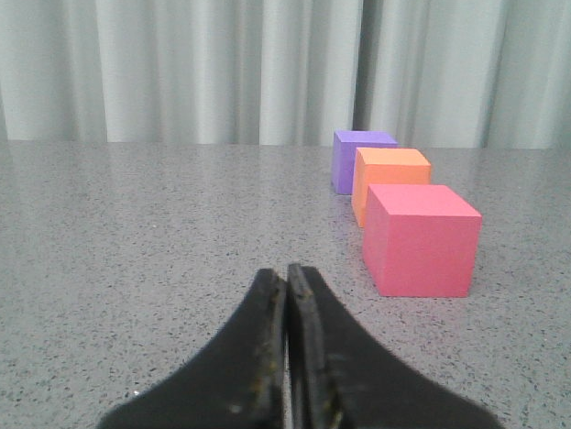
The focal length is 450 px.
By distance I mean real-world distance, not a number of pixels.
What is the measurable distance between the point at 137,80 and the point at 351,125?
339 millimetres

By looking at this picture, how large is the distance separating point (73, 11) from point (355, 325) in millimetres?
713

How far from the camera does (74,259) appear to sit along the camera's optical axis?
0.34 meters

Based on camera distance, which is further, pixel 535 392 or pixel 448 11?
pixel 448 11

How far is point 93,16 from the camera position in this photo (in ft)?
2.09

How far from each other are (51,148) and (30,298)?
0.40 meters

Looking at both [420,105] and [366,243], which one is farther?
[420,105]

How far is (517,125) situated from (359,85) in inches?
10.76

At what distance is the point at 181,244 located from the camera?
1.215 ft

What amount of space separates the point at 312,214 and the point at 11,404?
0.29 metres

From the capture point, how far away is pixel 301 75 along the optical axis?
69.8 cm

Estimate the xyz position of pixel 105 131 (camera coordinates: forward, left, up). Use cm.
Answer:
(70.5, 28.2, 13.1)

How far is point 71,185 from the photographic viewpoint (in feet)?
1.63

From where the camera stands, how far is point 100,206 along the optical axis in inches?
17.33

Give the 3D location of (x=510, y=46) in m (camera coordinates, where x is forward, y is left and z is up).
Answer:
(0.707, -0.355, 0.266)

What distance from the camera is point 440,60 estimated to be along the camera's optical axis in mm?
697

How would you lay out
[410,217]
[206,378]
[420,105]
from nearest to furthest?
[206,378] → [410,217] → [420,105]

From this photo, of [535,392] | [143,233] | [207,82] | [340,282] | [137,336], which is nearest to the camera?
[535,392]

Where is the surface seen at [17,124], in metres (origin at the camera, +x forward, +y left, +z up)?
(0.665, 0.396, 0.134)

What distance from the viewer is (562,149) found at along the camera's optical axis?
730mm

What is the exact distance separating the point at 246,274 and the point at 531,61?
62.7 cm

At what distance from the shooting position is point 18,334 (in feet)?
0.85

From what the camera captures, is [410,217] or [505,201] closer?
[410,217]
